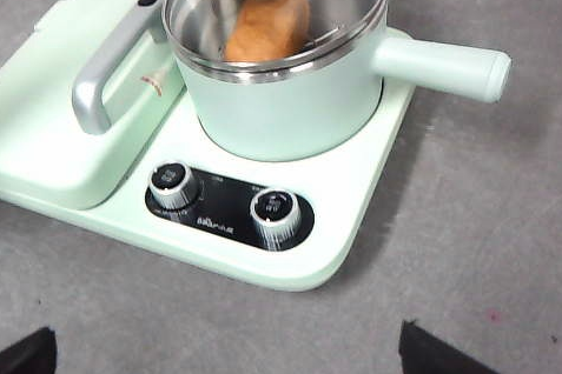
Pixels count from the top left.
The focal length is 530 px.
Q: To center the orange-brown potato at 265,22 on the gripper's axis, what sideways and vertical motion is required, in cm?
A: 2.6 centimetres to the right, 6.4 centimetres up
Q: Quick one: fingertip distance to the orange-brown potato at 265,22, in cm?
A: 29.8 centimetres
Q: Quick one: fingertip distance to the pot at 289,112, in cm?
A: 25.9 centimetres
